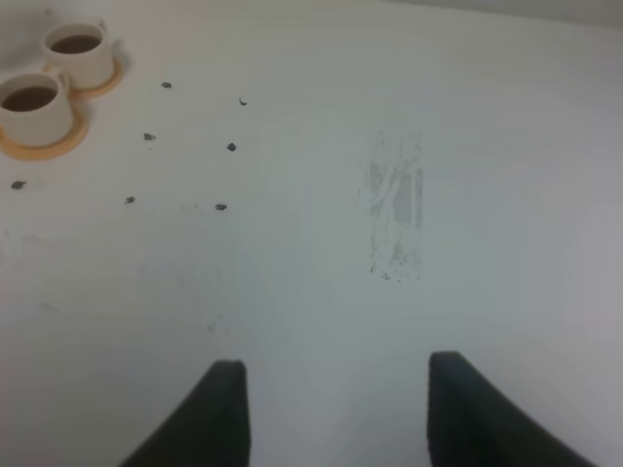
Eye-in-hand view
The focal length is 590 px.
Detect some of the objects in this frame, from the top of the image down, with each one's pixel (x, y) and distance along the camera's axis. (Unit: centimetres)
white coffee cup: [93, 68]; 51.6 cm
round wooden coaster: [78, 94]; 52.2 cm
white coffee cup: [48, 125]; 46.5 cm
round wooden coaster: [80, 127]; 49.5 cm

